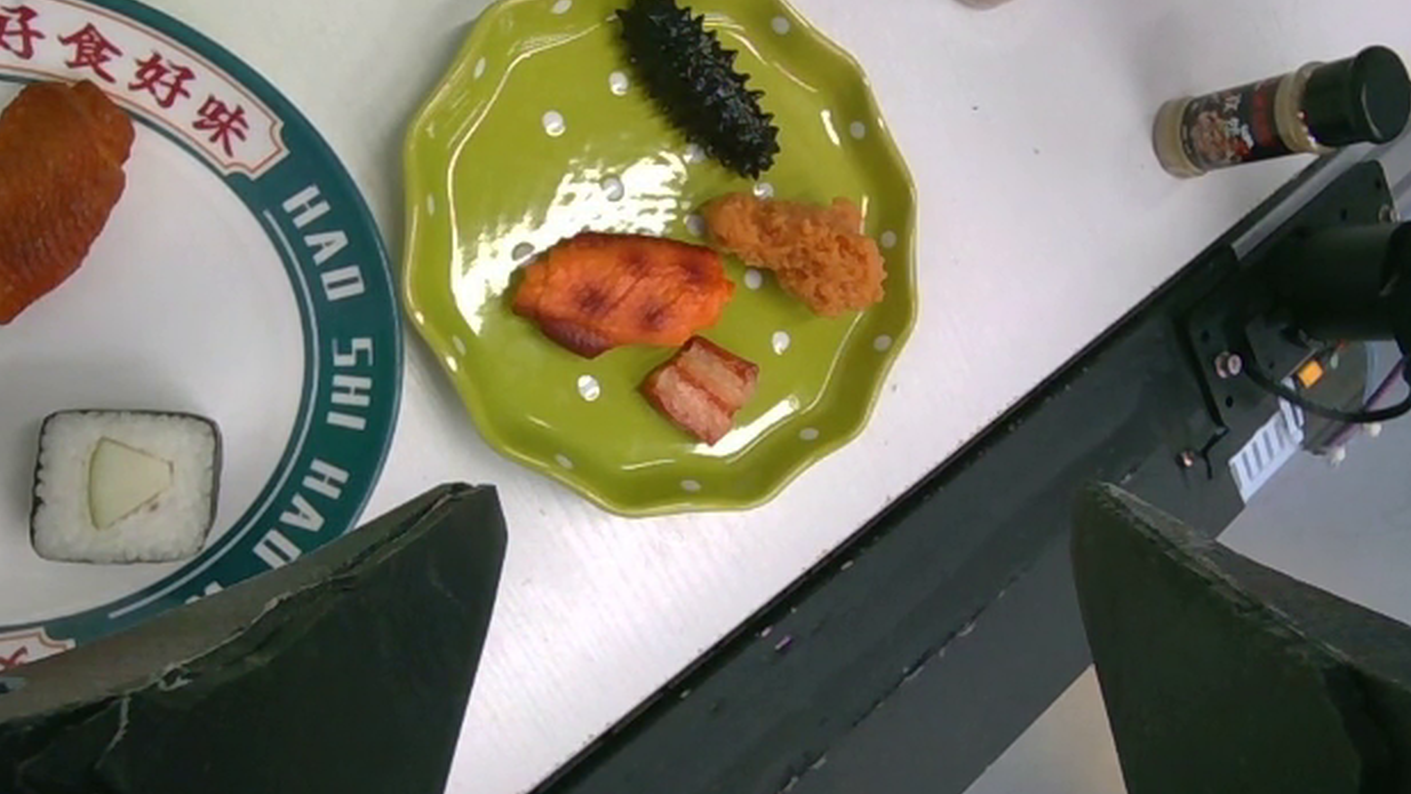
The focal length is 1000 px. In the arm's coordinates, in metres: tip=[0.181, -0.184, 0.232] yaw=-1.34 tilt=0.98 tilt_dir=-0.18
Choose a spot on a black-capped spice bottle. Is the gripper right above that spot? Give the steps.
Black-capped spice bottle: at (1332, 106)
Going straight down, the gripper lands at: (463, 437)
Gap right in the picture ≈ 0.338 m
Gap up in the picture ≈ 0.135 m
Picture right, in the arm's axes = (cos(yaw), sin(yaw)) = (cos(-1.34), sin(-1.34)) = (0.229, -0.973)
Picture up, in the arm's axes = (-sin(yaw), cos(yaw)) = (0.973, 0.229)
Move = gap right * picture right + gap up * picture up = 0.338 * (0.229, -0.973) + 0.135 * (0.973, 0.229) = (0.209, -0.298) m
Target = tip + move = (0.181, -0.184) + (0.209, -0.298) = (0.390, -0.482) m
Length of the move = sqrt(0.209^2 + (-0.298)^2) = 0.364 m
Lined up (within 0.02 m)? 0.364 >= 0.02, so no
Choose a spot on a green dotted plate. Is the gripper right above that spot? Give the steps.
Green dotted plate: at (552, 159)
Going straight down, the gripper lands at: (463, 437)
Gap right in the picture ≈ 0.027 m
Gap up in the picture ≈ 0.094 m
Picture right, in the arm's axes = (cos(yaw), sin(yaw)) = (cos(-1.34), sin(-1.34)) = (0.229, -0.973)
Picture up, in the arm's axes = (-sin(yaw), cos(yaw)) = (0.973, 0.229)
Move = gap right * picture right + gap up * picture up = 0.027 * (0.229, -0.973) + 0.094 * (0.973, 0.229) = (0.098, -0.005) m
Target = tip + move = (0.181, -0.184) + (0.098, -0.005) = (0.279, -0.189) m
Length of the move = sqrt(0.098^2 + (-0.005)^2) = 0.098 m
Lined up (within 0.02 m)? 0.098 >= 0.02, so no
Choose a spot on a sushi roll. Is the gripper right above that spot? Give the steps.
Sushi roll: at (126, 461)
Going straight down, the gripper lands at: (463, 437)
Gap right in the picture ≈ -0.094 m
Gap up in the picture ≈ -0.003 m
Picture right, in the arm's axes = (cos(yaw), sin(yaw)) = (cos(-1.34), sin(-1.34)) = (0.229, -0.973)
Picture up, in the arm's axes = (-sin(yaw), cos(yaw)) = (0.973, 0.229)
Move = gap right * picture right + gap up * picture up = -0.094 * (0.229, -0.973) + (-0.003) * (0.973, 0.229) = (-0.024, 0.091) m
Target = tip + move = (0.181, -0.184) + (-0.024, 0.091) = (0.157, -0.093) m
Length of the move = sqrt((-0.024)^2 + 0.091^2) = 0.094 m
Lined up (within 0.02 m)? 0.094 >= 0.02, so no
